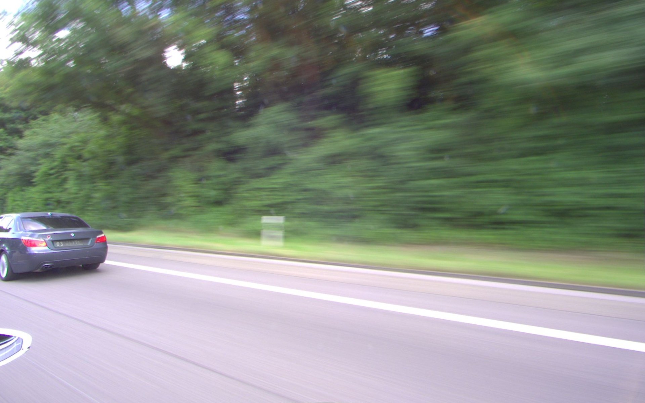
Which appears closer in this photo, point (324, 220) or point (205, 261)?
point (205, 261)

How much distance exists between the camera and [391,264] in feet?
27.4

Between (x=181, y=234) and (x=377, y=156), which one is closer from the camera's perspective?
(x=377, y=156)

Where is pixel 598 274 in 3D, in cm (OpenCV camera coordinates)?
(564, 131, 674)

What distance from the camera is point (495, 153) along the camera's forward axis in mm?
11659

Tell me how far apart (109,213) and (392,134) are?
61.3 feet

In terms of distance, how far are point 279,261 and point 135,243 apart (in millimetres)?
8403

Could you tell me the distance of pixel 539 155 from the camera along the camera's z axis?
383 inches

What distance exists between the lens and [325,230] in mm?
12460

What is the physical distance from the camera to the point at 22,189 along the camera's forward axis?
28179 millimetres

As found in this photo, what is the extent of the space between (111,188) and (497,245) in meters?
22.4

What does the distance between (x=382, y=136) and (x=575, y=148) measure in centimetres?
556

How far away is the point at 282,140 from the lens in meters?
14.4

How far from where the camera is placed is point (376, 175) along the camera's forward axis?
1210 cm

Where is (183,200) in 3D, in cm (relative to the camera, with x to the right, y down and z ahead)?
(-762, -38, 1803)

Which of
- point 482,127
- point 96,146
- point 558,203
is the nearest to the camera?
point 558,203

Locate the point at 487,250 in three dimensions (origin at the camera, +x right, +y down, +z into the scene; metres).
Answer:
(4.62, 1.16, 9.26)

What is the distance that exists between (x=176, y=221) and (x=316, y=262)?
11.0 meters

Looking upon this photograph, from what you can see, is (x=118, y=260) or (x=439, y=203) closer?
(x=118, y=260)

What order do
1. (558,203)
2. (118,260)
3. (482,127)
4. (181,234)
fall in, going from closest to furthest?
(118,260) < (558,203) < (482,127) < (181,234)

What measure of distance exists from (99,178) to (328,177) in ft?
59.0

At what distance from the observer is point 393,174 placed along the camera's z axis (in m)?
11.4

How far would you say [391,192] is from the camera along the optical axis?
11.3 metres
